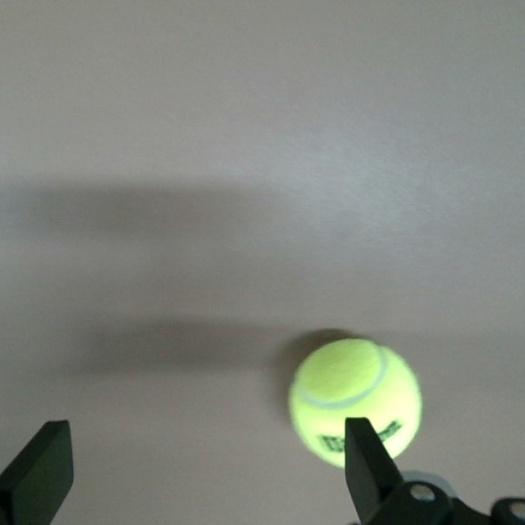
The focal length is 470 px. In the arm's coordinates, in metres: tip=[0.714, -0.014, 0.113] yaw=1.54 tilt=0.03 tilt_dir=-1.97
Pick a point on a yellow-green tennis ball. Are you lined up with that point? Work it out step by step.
Yellow-green tennis ball: pixel (351, 376)
Where the gripper would land: (224, 336)
Error right in the image ≈ 0.066 m
Error up in the image ≈ -0.008 m
Image right, in the arm's axes = (cos(yaw), sin(yaw)) = (cos(1.54), sin(1.54)) = (0.031, 1.000)
Image up, in the arm's axes = (-sin(yaw), cos(yaw)) = (-1.000, 0.031)
Move = error right × image right + error up × image up = 0.066 × (0.031, 1.000) + (-0.008) × (-1.000, 0.031) = (0.010, 0.066) m
Goal = tip + move = (0.714, -0.014) + (0.010, 0.066) = (0.724, 0.052) m
Distance to move = √(0.010² + 0.066²) = 0.067 m
Lined up (within 0.02 m)? 0.067 ≥ 0.02, so no
